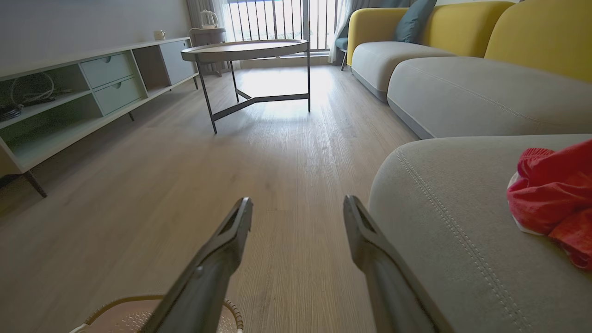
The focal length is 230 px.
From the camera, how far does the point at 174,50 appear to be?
6.421ft

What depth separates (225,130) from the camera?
1.48 meters

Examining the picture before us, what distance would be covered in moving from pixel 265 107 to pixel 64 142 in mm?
1192

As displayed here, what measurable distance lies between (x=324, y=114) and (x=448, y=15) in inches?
46.09

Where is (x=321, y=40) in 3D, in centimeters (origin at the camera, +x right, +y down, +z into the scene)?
(37.1, -180.6, 327.8)

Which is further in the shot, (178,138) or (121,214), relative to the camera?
(178,138)

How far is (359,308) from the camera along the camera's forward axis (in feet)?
1.73

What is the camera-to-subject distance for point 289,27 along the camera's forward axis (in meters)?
3.20

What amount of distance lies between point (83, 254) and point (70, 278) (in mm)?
86

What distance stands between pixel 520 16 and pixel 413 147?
1316 millimetres

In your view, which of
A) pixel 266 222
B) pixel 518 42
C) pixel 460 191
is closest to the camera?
pixel 460 191

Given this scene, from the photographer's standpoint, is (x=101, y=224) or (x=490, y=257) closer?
(x=490, y=257)

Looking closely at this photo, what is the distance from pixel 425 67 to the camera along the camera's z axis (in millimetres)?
1128

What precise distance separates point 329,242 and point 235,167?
600 millimetres

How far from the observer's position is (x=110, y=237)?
76.7 centimetres

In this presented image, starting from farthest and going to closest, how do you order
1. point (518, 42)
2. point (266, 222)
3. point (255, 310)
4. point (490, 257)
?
point (518, 42)
point (266, 222)
point (255, 310)
point (490, 257)

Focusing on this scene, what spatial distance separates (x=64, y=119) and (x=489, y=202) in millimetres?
1985

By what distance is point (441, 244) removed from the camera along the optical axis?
0.954ft

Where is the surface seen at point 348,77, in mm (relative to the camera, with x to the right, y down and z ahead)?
(561, -938, 2438)

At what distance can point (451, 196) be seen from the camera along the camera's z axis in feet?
1.06

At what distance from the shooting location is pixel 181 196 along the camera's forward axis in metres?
0.93

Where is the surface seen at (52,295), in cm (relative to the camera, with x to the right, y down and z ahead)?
(-68.0, 36.4, 59.6)

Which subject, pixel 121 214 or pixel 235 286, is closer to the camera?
pixel 235 286
